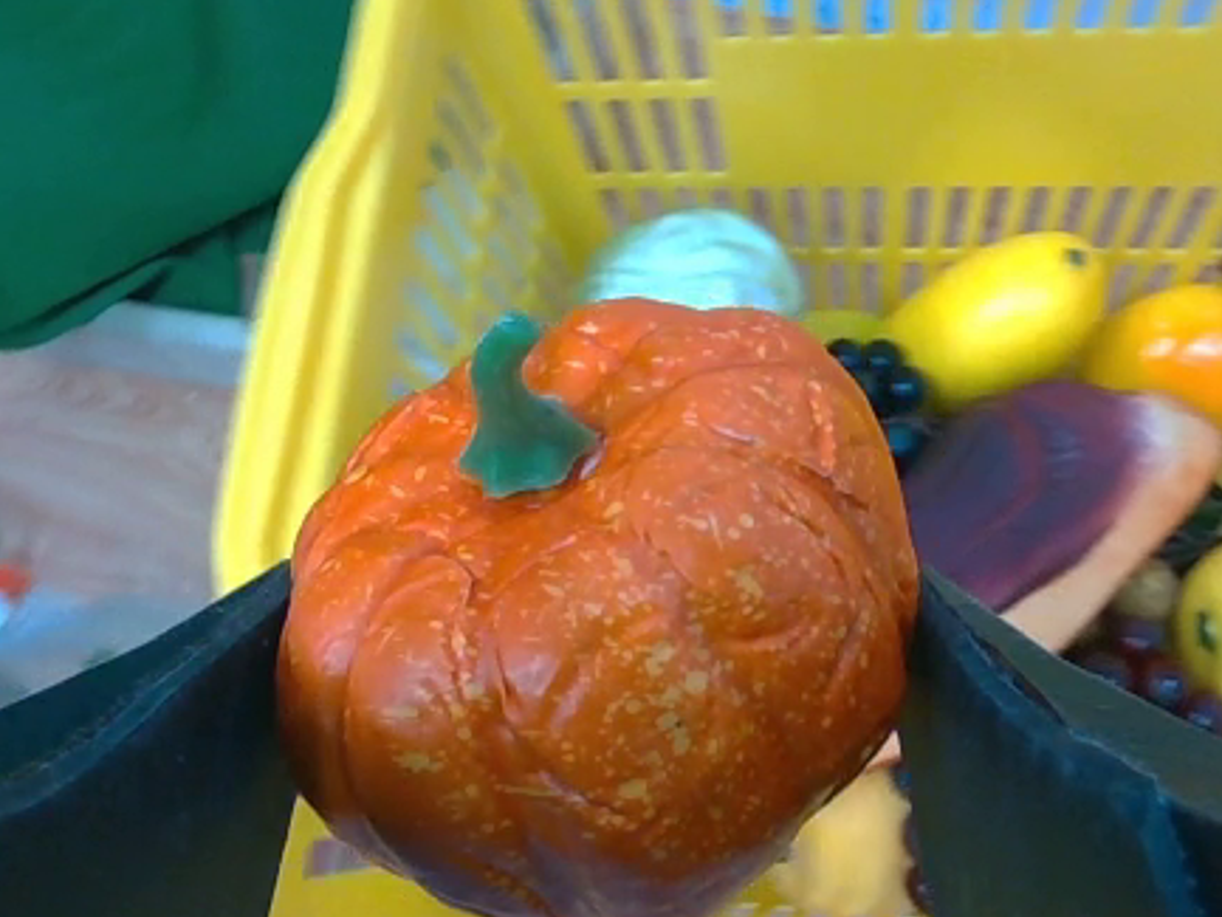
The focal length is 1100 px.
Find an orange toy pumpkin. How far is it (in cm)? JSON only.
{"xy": [596, 619], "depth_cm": 10.6}
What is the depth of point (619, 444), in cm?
12.3
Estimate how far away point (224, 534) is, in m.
0.266
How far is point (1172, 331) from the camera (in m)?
0.434
